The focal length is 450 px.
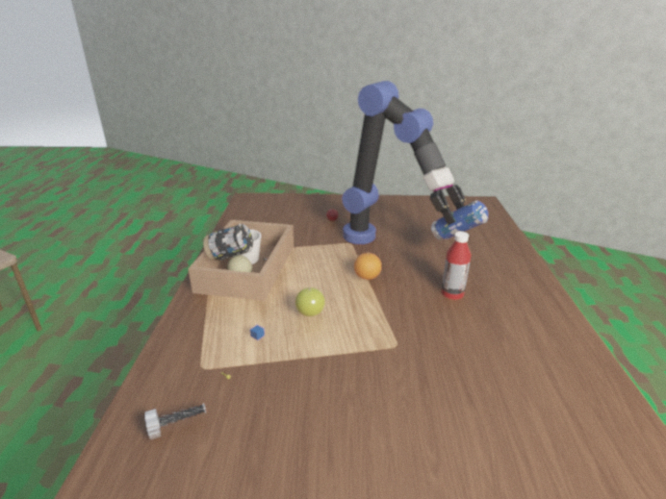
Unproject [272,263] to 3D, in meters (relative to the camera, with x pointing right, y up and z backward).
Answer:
(-0.161, -0.038, -1.206)

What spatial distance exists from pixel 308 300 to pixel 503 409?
1.545 ft

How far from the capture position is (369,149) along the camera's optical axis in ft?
4.252

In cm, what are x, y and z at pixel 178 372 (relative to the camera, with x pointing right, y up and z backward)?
(-32.3, -25.7, -93.9)

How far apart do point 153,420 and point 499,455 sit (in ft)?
1.957

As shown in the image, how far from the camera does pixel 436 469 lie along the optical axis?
751mm

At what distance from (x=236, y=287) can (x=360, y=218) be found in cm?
46.4

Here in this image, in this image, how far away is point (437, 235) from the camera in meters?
1.280

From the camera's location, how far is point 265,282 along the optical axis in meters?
1.151

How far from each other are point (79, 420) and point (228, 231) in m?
1.383

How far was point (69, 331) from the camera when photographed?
8.147 feet

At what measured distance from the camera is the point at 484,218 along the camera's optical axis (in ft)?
3.909

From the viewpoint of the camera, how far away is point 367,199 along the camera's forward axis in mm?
1373

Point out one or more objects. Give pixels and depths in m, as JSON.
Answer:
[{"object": "ball", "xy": [240, 263], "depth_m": 1.210}, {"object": "bolt", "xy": [166, 420], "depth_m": 0.798}, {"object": "jar", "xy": [228, 242], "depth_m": 1.180}]

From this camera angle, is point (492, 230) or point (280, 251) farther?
point (492, 230)

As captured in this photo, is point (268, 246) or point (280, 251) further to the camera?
point (268, 246)

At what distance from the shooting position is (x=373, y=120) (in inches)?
49.21

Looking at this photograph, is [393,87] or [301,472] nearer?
[301,472]
